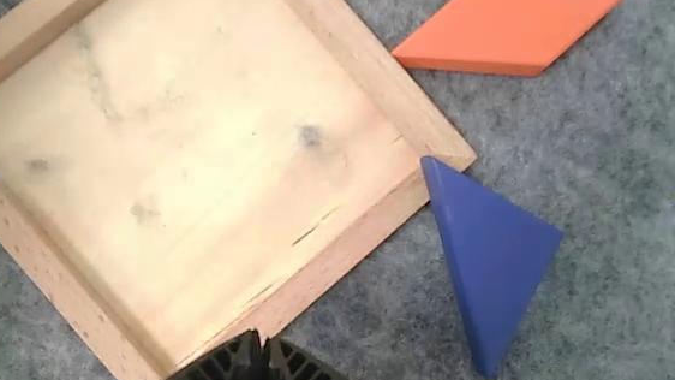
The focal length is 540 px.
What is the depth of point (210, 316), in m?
0.166
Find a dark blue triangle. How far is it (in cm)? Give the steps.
Location: (488, 257)
Endpoints: (449, 269), (561, 239)
Span in pixels = √((561 − 449)² + (269 − 239)²) = 116 px
True span ≈ 3.4 cm
Distance from the camera = focal length × true span / span in pixels = 540 × 3.4 / 116 = 15.8 cm
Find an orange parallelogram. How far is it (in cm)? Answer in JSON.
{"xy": [507, 27], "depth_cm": 17.0}
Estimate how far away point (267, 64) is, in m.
0.172
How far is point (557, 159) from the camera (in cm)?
17.4
